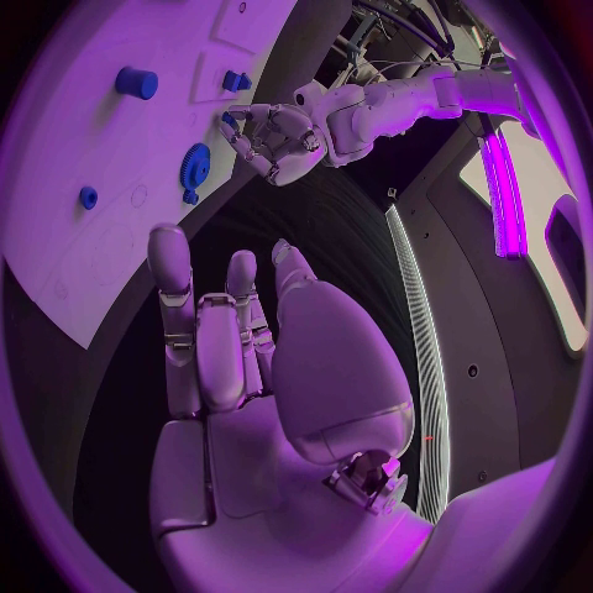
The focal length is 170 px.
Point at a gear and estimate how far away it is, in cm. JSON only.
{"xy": [194, 162], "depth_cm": 18.3}
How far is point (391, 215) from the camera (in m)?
2.268
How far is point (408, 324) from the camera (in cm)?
139.8
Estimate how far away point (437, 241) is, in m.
1.397
